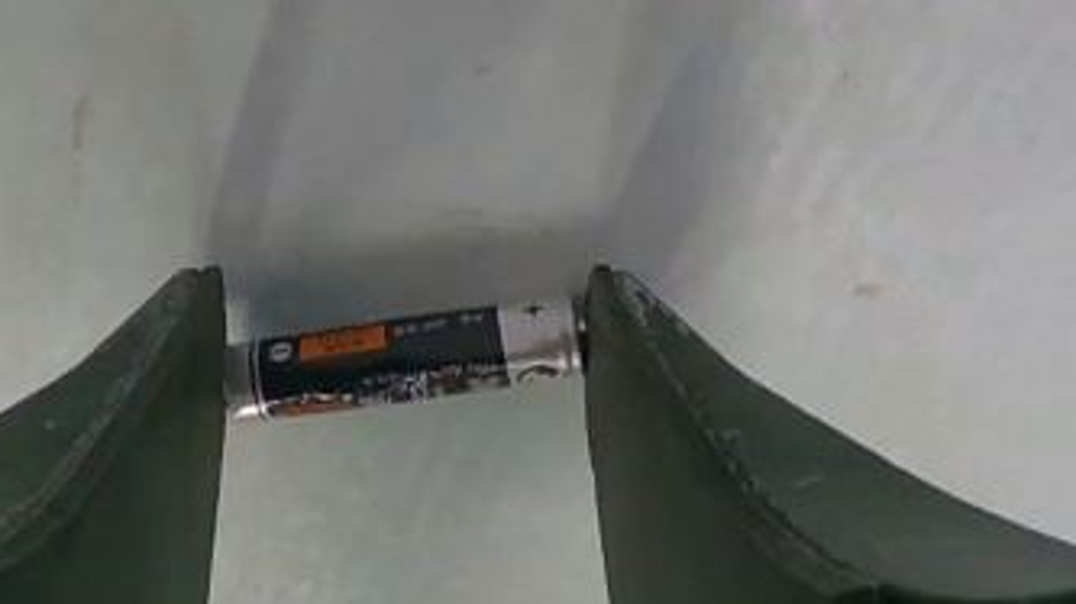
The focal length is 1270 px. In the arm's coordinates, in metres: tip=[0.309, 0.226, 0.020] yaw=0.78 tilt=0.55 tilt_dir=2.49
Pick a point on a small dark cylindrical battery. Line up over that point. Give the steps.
Small dark cylindrical battery: at (479, 347)
Where the gripper would land: (407, 296)
Gap right in the image: about 0.009 m
Gap up in the image: about -0.003 m
Image right, in the arm's axes = (cos(yaw), sin(yaw)) = (cos(0.78), sin(0.78)) = (0.711, 0.703)
Image up, in the arm's axes = (-sin(yaw), cos(yaw)) = (-0.703, 0.711)
Move = gap right * image right + gap up * image up = 0.009 * (0.711, 0.703) + (-0.003) * (-0.703, 0.711) = (0.009, 0.004) m
Target = tip + move = (0.309, 0.226) + (0.009, 0.004) = (0.318, 0.230) m
Length of the move = sqrt(0.009^2 + 0.004^2) = 0.010 m
Lined up already (within 0.02 m)? 0.010 < 0.02, so yes
